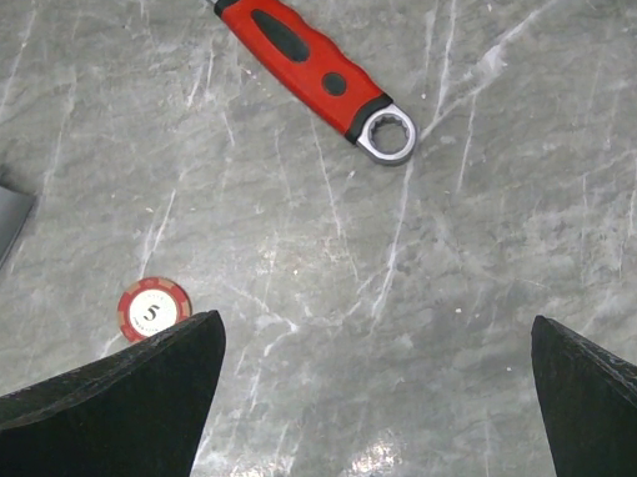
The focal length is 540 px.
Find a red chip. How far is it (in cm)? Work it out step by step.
Location: (154, 301)
Endpoints: (118, 320), (183, 290)
Apparent size = sqrt((183 - 118)^2 + (320 - 290)^2) = 72 px
Real size ≈ 3.9 cm
Distance = focal length * real size / apparent size = 540 * 3.9 / 72 = 29.2 cm
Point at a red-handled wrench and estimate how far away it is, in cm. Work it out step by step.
Location: (294, 49)
Endpoints: (274, 73), (315, 30)
Apparent size = sqrt((315 - 274)^2 + (73 - 30)^2) = 59 px
Real size ≈ 3.3 cm
Distance = focal length * real size / apparent size = 540 * 3.3 / 59 = 30.2 cm
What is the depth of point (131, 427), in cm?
9.8
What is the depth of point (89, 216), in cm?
30.1
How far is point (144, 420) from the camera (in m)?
0.103
